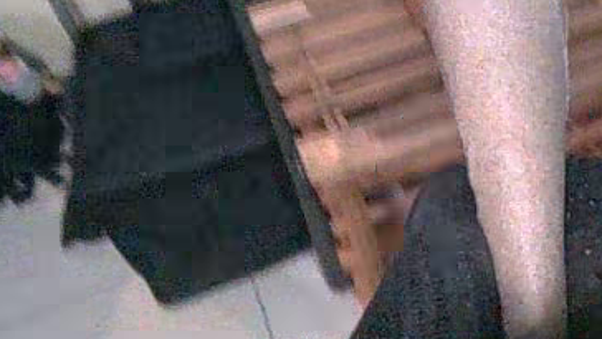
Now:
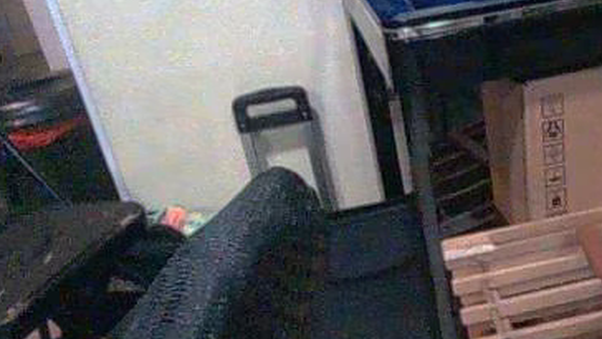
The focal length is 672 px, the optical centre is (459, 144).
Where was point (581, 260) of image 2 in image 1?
[400, 14]
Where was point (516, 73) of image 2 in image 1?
out of view
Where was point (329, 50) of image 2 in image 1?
out of view
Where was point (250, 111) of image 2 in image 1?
out of view
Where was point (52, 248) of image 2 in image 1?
out of view
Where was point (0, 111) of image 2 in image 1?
out of view
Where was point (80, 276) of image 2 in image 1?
out of view
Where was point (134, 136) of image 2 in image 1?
out of view
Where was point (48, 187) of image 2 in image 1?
out of view
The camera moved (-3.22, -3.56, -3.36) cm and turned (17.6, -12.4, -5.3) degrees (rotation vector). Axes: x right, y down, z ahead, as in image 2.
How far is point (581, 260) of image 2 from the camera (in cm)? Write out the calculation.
In image 1: (400, 14)
Lens distortion: small
Corrected for the turn = (400, 14) rotated by (-17.6, 12.4, 5.3) degrees = (549, 225)
Disparity in y = 225 - 260 = -35 px
Pixels from centre = 225 - 144 = 81 px
Depth = (focal length * move down - pixels from centre * move ahead) / disparity = (672 * (-3.56) - 81 * (-3.36)) / (-35) = (-2392.32 - (-272.16)) / (-35) = -2120.16 / (-35) = 60.6 cm
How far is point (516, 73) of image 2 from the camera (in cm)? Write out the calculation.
In image 1: out of view, so can't triangulate
Depth by eye ~ 61.9 cm
